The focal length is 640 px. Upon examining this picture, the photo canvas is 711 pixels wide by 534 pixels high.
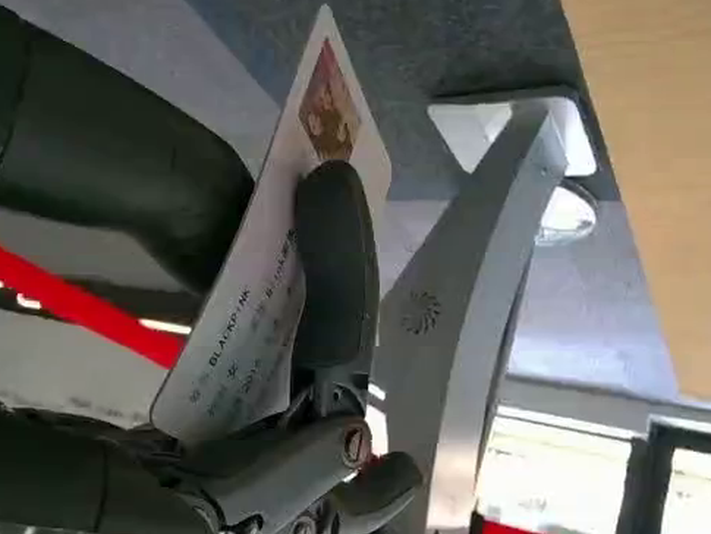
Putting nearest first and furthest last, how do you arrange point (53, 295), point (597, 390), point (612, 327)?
1. point (53, 295)
2. point (612, 327)
3. point (597, 390)

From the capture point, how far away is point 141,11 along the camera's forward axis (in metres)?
1.441

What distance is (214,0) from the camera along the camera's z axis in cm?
134.8

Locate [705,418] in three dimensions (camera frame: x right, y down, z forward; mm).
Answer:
(1637, 717, 3043)

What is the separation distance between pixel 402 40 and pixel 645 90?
3.770 feet

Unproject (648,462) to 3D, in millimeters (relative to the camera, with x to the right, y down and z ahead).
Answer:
(1438, 969, 3166)

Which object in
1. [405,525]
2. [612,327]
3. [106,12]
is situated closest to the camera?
[405,525]

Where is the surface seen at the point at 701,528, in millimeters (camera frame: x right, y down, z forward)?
(1606, 1224, 2986)

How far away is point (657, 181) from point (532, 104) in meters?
1.134

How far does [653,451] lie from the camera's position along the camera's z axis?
10.418ft

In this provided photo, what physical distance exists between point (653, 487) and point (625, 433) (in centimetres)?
29.4

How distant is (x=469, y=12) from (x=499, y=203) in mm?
356

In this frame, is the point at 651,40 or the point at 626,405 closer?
the point at 651,40

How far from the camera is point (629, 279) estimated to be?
2.020 metres

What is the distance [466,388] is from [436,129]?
0.649 metres

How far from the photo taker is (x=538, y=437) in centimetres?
340.0

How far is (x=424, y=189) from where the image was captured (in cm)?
186.6

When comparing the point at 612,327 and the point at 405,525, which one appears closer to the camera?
the point at 405,525

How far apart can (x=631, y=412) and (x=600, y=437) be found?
234mm

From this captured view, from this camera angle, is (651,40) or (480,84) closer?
(651,40)

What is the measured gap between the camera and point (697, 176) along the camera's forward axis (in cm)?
26.2

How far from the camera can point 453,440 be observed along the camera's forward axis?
122.0 centimetres

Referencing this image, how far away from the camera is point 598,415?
3191mm
